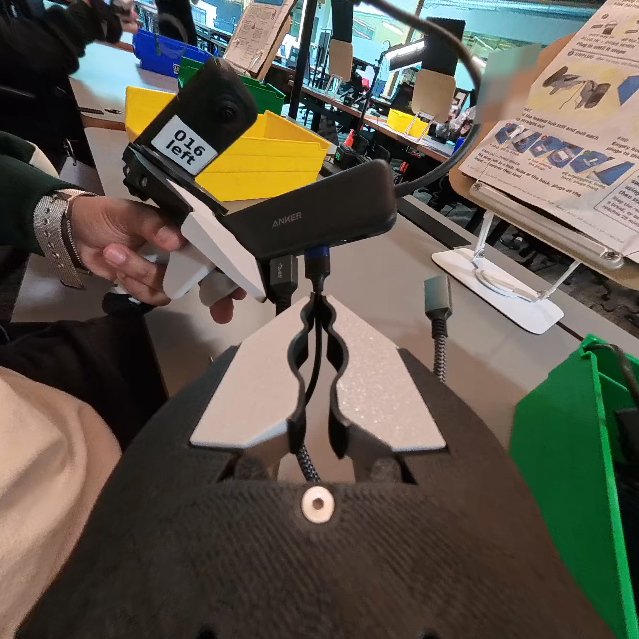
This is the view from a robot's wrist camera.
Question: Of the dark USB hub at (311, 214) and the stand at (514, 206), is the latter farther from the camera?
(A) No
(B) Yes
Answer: B

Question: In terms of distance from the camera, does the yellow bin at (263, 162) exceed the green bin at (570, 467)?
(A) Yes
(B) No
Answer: A

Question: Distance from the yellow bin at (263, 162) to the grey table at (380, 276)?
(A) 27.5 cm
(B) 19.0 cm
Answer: A

